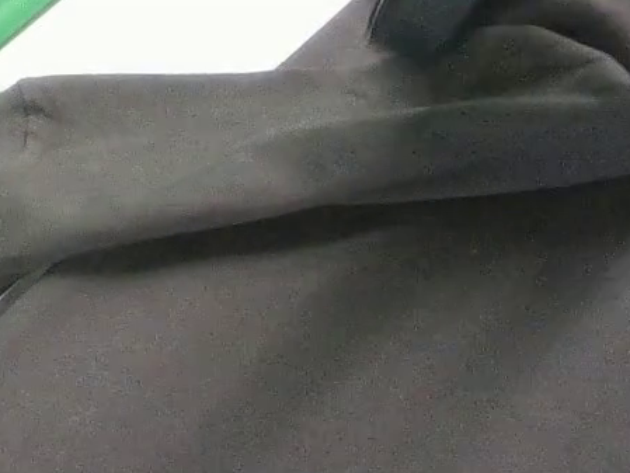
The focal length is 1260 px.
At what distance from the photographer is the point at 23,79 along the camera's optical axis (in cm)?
53.6

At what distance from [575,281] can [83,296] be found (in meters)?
0.18

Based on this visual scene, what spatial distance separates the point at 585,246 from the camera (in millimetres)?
448

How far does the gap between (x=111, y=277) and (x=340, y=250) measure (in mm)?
87

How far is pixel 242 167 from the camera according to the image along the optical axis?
49.3 centimetres

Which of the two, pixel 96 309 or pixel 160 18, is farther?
pixel 160 18

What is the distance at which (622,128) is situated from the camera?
1.497 feet

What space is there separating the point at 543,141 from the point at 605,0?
0.286 feet

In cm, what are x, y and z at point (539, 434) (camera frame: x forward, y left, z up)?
(40.8, -7.2, -6.4)

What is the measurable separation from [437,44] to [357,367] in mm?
136

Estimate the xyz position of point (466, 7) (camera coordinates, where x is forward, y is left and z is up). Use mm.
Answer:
(471, -55, 83)

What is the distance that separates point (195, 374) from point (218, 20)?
0.17 metres

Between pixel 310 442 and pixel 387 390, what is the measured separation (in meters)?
0.03

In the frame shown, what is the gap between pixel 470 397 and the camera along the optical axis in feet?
1.38

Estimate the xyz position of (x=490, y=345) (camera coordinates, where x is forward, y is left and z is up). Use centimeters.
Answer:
(43.1, -5.9, -3.7)

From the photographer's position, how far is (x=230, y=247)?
474 millimetres

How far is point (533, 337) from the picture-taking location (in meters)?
0.43

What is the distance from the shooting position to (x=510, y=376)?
0.42 m

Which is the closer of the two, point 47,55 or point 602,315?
point 602,315

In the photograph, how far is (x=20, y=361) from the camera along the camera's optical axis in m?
0.46

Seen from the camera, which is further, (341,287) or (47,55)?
(47,55)
